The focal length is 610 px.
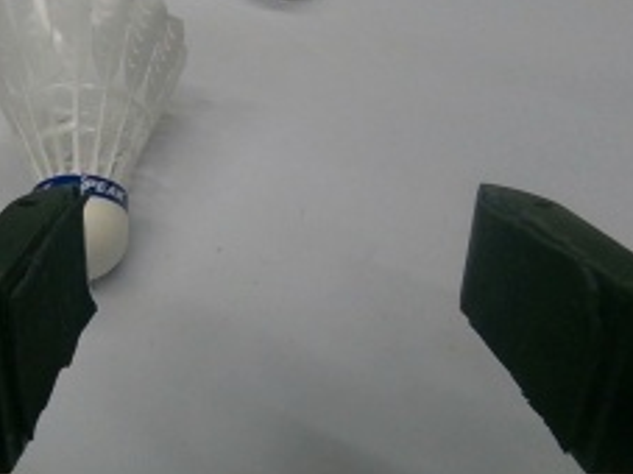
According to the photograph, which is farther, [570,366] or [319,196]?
[319,196]

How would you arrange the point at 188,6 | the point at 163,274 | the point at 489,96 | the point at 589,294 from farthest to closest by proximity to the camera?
1. the point at 188,6
2. the point at 489,96
3. the point at 163,274
4. the point at 589,294

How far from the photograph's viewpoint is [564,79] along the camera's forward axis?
0.709ft

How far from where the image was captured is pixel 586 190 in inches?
7.18

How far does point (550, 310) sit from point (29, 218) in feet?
0.23

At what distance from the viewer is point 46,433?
13.1cm

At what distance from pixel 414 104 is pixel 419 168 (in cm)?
3.1

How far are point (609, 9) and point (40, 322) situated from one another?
24.4 cm

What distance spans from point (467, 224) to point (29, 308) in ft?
0.42

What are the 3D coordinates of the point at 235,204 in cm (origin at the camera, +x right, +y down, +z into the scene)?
(-2.4, -0.9, 17.7)

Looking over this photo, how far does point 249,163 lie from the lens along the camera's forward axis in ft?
0.62

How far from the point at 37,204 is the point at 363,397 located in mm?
85

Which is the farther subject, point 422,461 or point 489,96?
point 489,96

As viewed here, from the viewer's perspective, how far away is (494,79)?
21.6cm

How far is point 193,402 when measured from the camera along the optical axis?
5.41 inches

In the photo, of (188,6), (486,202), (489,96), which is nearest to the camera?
(486,202)

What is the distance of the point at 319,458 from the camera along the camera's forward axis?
131 millimetres

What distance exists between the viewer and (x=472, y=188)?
182mm

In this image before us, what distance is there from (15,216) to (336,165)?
0.389 feet

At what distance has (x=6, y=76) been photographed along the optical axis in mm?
155

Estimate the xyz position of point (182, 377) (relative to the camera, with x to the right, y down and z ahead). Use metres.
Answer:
(-0.032, 0.033, 0.141)

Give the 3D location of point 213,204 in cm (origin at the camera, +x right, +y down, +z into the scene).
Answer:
(-3.1, -1.0, 17.7)
